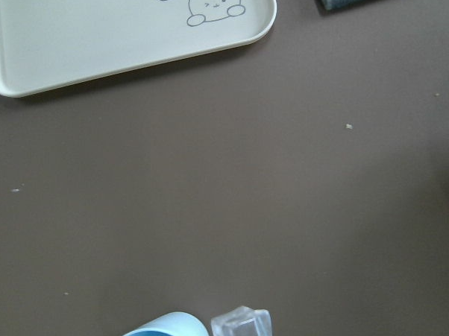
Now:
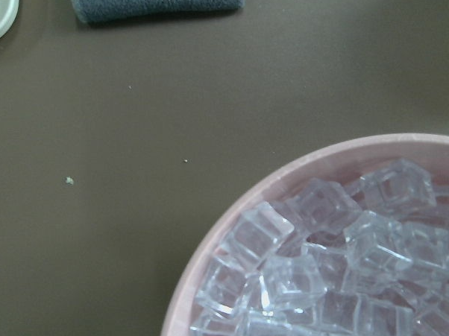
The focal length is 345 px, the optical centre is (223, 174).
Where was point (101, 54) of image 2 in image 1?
[346, 30]
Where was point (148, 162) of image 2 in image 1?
[407, 101]
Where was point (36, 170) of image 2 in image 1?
[319, 124]
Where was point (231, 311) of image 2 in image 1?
out of view
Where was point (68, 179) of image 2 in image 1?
[347, 126]
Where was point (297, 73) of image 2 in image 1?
out of view
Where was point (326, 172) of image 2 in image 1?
out of view
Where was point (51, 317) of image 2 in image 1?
[363, 230]
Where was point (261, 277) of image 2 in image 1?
out of view
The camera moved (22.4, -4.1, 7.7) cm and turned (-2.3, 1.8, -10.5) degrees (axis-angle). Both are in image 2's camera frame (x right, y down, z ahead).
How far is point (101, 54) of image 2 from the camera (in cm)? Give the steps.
Same point in image 1: (346, 30)
Lens distortion: small
Corrected for the turn = (346, 30) rotated by (2.3, -1.8, 10.5) degrees = (361, 40)
Parallax in x = 361 - 101 = 260 px
Pixels from centre = 361 - 223 = 138 px
Depth = (focal length * move right - pixels from centre * move ahead) / parallax = (345 * 22.4 - 138 * 7.7) / 260 = (7728 - 1062.6) / 260 = 6665.4 / 260 = 25.6 cm
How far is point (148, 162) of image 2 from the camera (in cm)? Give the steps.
Same point in image 1: (407, 101)
Lens distortion: small
Corrected for the turn = (407, 101) rotated by (2.3, -1.8, 10.5) degrees = (406, 121)
Parallax in x = 406 - 148 = 258 px
Pixels from centre = 406 - 223 = 183 px
Depth = (focal length * move right - pixels from centre * move ahead) / parallax = (345 * 22.4 - 183 * 7.7) / 258 = (7728 - 1409.1) / 258 = 6318.9 / 258 = 24.5 cm
